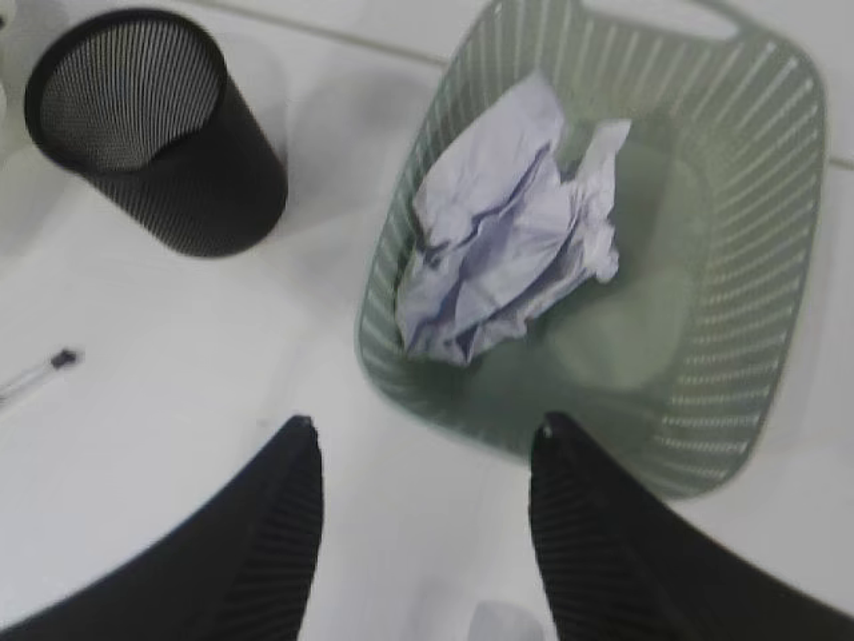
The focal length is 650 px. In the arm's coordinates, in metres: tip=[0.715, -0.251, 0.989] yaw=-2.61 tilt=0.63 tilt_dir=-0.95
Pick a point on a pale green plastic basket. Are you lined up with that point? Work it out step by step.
Pale green plastic basket: pixel (746, 267)
Spot straight below the gripper: (441, 429)
Error right in the picture ≈ 0.138 m
Error up in the picture ≈ 0.069 m
Picture right, in the arm's axes = (cos(yaw), sin(yaw)) = (cos(-2.61), sin(-2.61)) = (-0.862, -0.507)
Picture up, in the arm's axes = (-sin(yaw), cos(yaw)) = (0.507, -0.862)
Move = error right × picture right + error up × picture up = 0.138 × (-0.862, -0.507) + 0.069 × (0.507, -0.862) = (-0.084, -0.129) m
New position = tip + move = (0.715, -0.251) + (-0.084, -0.129) = (0.631, -0.380) m
Length of the move = √((-0.084)² + (-0.129)²) = 0.154 m
Lined up (within 0.02 m)? 0.154 ≥ 0.02, so no
